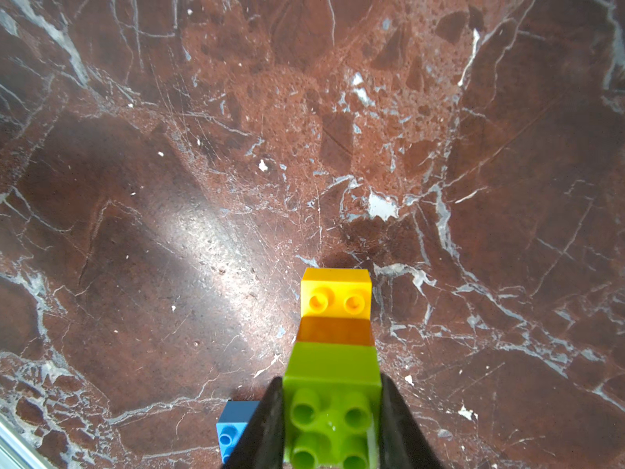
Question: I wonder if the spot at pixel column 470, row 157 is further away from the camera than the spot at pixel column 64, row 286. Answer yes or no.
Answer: No.

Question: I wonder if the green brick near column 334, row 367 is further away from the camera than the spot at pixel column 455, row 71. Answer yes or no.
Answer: No.

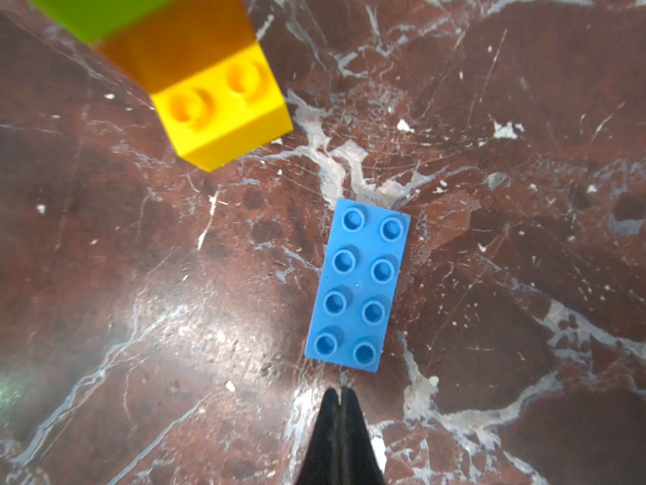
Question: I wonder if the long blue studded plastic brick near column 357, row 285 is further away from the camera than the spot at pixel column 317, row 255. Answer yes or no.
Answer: No.

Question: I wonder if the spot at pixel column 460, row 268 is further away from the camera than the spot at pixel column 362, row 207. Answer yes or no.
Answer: Yes.

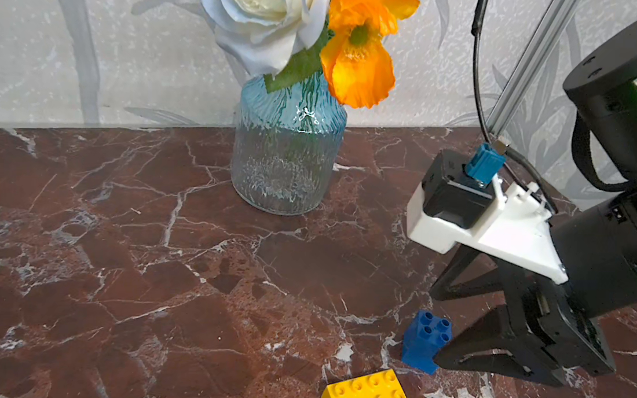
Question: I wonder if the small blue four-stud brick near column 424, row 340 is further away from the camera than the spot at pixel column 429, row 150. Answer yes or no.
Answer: No.

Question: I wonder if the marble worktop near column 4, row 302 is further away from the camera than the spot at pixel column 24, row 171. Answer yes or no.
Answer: No.

